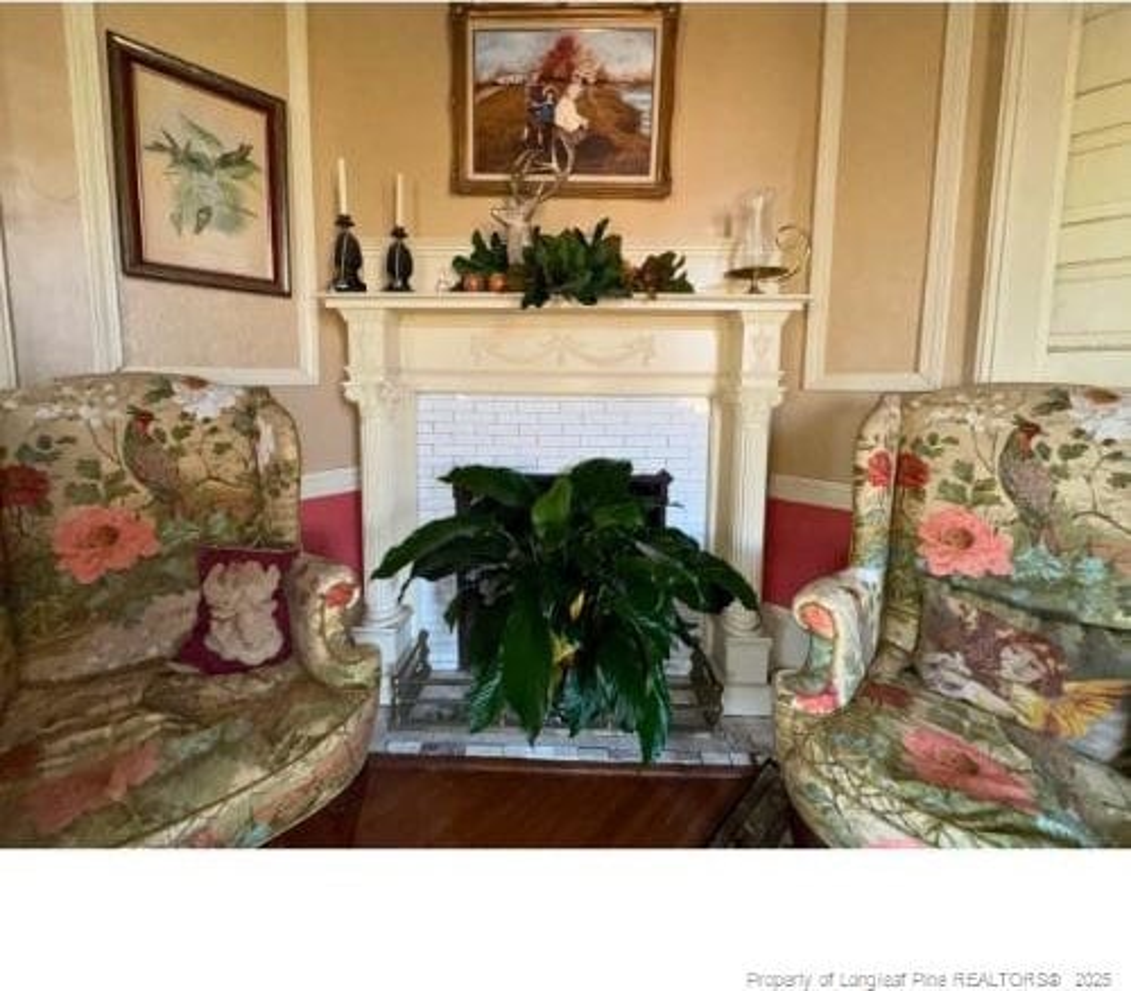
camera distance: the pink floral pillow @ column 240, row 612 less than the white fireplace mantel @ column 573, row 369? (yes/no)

yes

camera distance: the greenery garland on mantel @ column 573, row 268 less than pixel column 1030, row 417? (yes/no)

no

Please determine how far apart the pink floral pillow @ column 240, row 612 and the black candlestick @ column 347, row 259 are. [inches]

A straight line from the pink floral pillow @ column 240, row 612 to the black candlestick @ column 347, row 259 would be 46.9 in long.

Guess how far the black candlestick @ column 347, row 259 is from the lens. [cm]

From where the picture was taken, the black candlestick @ column 347, row 259 is about 224.8 cm away.

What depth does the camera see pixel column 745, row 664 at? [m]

Pixel column 745, row 664 is at a depth of 2.309 m.

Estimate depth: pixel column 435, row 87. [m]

From where the picture was taken, pixel column 435, row 87 is about 2.264 m away.

